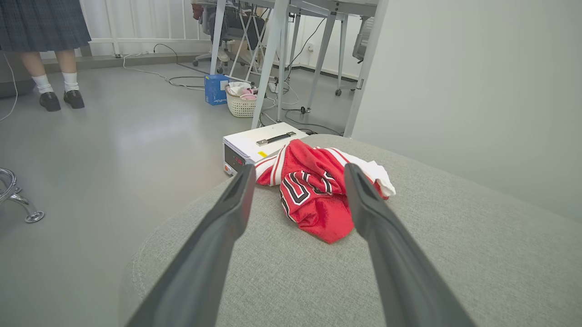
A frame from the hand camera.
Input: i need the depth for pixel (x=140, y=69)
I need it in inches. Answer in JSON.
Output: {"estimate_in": 96.4}
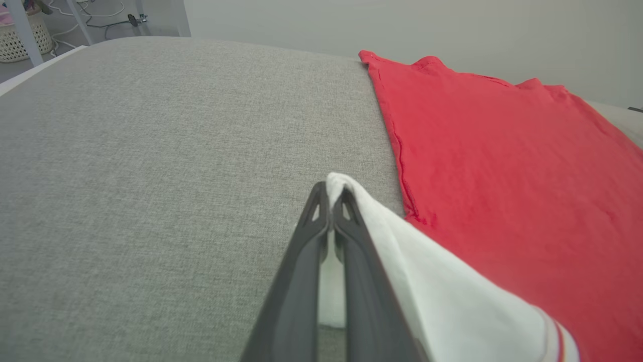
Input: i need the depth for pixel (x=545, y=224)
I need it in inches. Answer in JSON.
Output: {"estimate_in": 6.9}
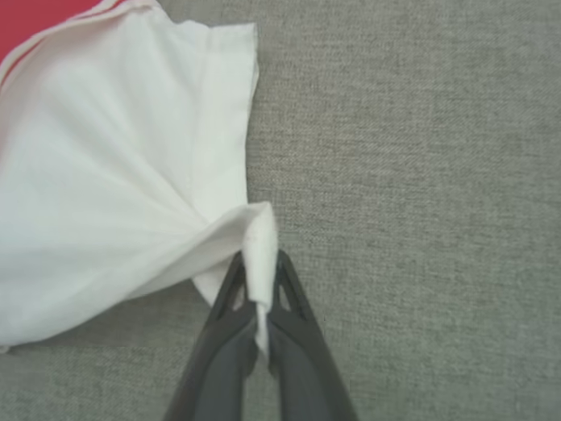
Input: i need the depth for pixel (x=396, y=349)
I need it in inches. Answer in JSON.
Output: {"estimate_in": 4.9}
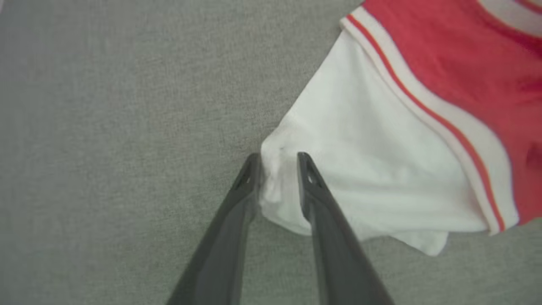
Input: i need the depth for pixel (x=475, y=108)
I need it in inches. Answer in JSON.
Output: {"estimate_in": 4.3}
